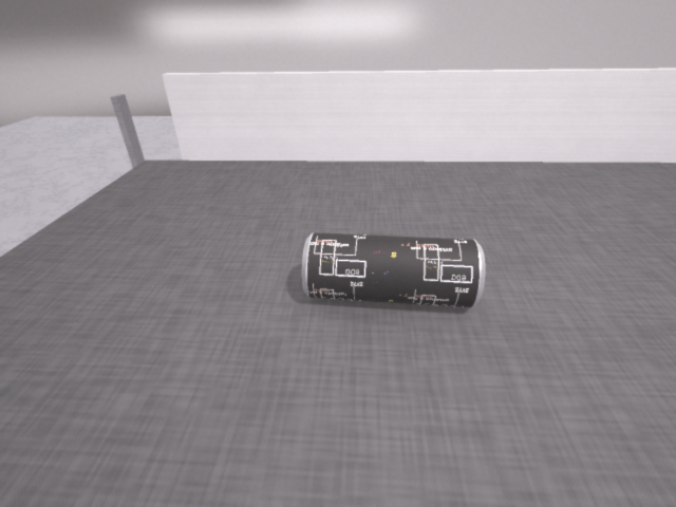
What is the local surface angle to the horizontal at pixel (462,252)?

21 deg

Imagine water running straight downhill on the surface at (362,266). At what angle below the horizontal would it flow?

54 deg

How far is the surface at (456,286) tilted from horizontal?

78 deg

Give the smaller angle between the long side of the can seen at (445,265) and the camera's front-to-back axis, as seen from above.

83 deg

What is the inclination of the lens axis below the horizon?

33 deg

